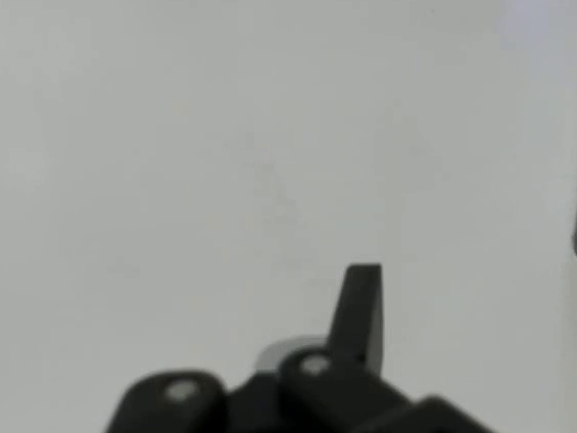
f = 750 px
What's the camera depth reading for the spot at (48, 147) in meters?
0.279 meters.
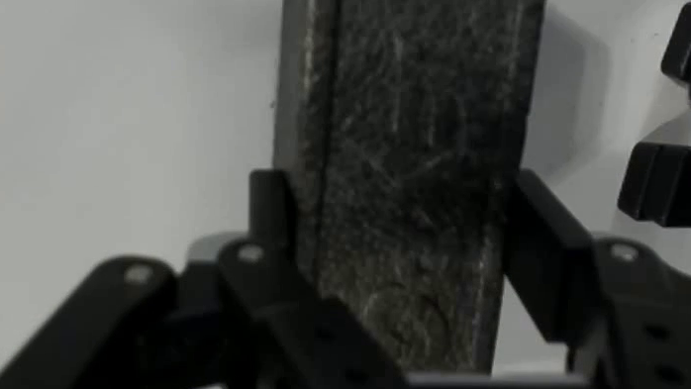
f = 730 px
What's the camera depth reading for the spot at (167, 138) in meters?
0.203 meters.
